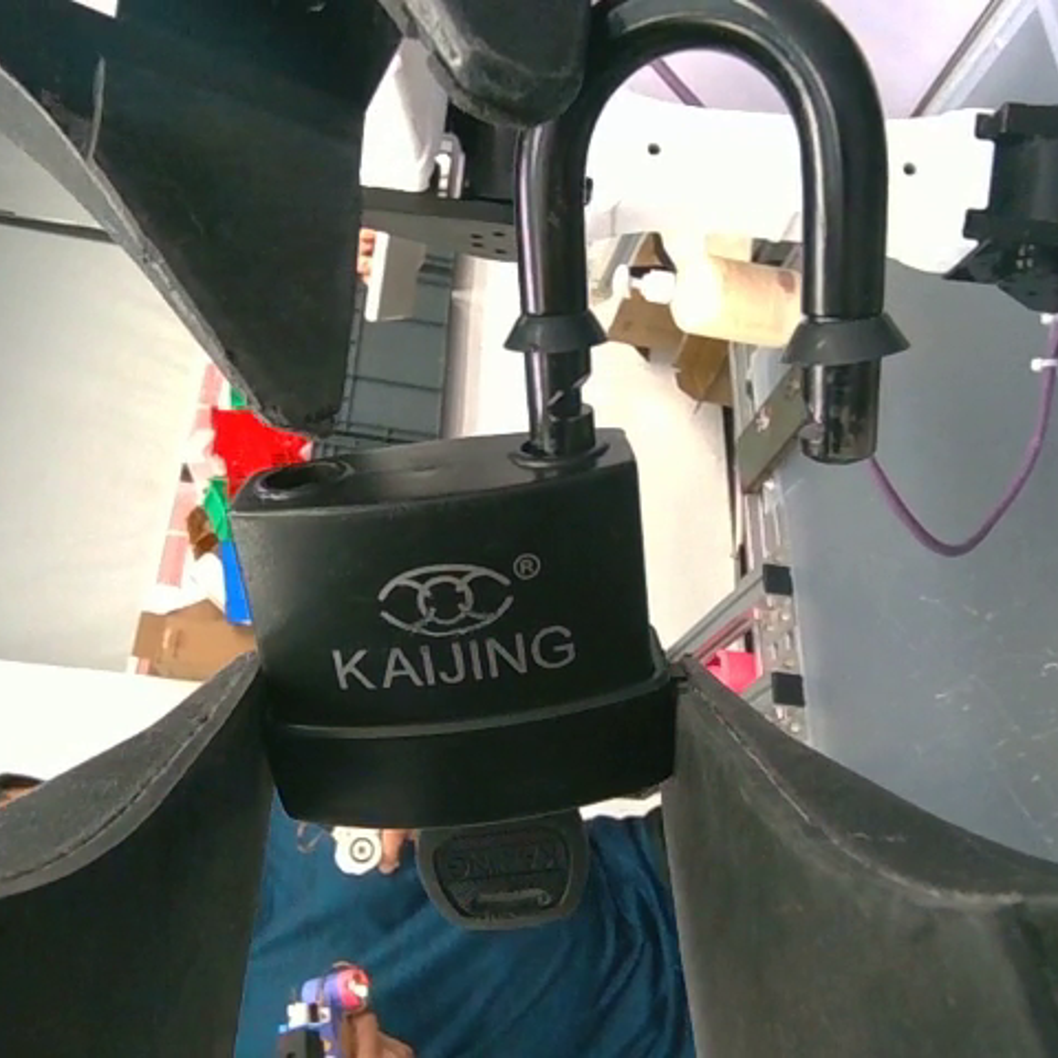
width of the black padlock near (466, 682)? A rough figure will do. 5 centimeters
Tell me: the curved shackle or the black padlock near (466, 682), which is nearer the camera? the curved shackle
